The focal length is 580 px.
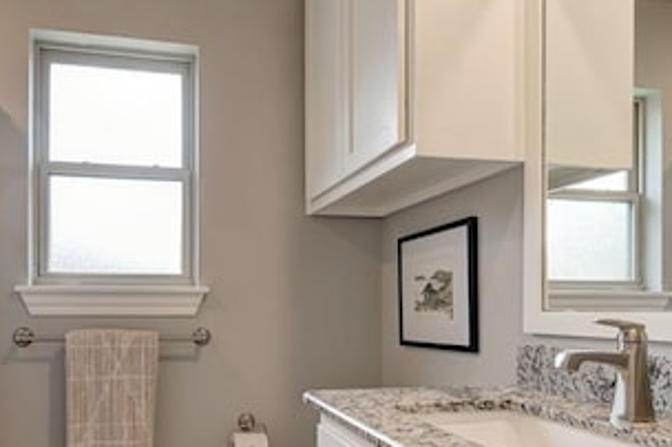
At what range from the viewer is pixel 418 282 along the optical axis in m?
1.99

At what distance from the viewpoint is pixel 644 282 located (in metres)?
1.22

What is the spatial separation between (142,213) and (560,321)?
1485 mm

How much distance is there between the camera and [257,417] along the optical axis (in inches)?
81.3

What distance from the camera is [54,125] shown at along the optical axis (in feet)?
6.82

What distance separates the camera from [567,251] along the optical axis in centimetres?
141

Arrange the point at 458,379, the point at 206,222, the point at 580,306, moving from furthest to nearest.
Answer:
the point at 206,222
the point at 458,379
the point at 580,306

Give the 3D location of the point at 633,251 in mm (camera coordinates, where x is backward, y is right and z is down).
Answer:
(-1252, 583, 68)

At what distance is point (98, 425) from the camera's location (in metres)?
1.78

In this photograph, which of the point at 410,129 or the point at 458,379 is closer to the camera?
the point at 410,129

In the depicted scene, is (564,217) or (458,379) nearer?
(564,217)

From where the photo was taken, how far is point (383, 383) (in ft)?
7.29

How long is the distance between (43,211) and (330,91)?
1098mm

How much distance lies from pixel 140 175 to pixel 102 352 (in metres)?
0.70

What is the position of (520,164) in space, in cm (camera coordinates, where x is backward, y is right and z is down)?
(-154, 44, -13)

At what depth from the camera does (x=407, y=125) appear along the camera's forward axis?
4.74ft

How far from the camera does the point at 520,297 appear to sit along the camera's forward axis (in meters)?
1.54

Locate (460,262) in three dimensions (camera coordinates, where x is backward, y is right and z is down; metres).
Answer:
(-1.76, 0.35, 0.13)

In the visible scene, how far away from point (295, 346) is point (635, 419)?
4.29ft

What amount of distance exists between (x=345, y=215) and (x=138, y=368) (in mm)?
966

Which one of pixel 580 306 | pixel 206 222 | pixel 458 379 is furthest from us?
pixel 206 222

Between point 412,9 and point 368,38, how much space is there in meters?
0.23

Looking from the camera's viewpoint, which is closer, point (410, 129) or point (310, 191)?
point (410, 129)
